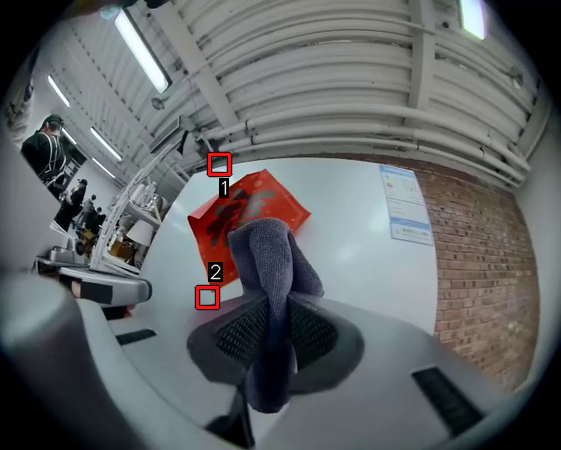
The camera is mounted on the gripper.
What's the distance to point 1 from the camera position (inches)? 67.1
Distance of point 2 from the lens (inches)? 5.8
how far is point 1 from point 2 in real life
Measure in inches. 78.6
